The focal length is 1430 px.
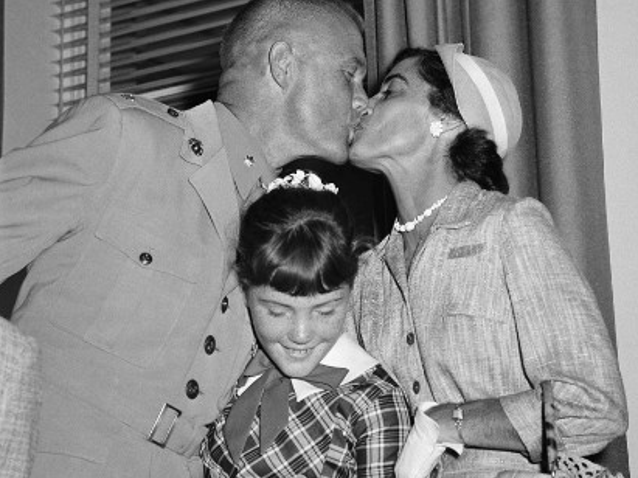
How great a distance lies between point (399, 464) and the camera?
2.04 m

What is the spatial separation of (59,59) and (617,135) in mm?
1087

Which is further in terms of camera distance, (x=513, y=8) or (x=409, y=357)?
(x=513, y=8)

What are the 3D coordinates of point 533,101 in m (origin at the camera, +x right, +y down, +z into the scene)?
(0.40, -0.26, 2.73)

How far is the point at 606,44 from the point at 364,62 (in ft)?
1.71

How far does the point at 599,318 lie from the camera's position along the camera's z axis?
7.06 ft

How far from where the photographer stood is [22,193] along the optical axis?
2065 mm

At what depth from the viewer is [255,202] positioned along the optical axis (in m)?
2.17

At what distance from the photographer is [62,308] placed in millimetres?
2117

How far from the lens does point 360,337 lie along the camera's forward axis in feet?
7.51

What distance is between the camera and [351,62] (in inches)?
94.6

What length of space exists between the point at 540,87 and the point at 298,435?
96 centimetres

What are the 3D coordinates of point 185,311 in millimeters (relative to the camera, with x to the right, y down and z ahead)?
(-200, 108, 2125)

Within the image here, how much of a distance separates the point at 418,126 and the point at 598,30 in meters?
0.54

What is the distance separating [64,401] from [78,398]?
0.02m

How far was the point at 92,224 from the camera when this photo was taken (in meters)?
2.15

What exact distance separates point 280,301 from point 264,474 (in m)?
0.25

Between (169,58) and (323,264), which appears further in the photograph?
(169,58)

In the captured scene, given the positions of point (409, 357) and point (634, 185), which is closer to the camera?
point (409, 357)

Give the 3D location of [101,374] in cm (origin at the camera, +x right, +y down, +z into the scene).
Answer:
(-32, 20, 207)

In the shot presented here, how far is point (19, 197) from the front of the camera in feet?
6.75
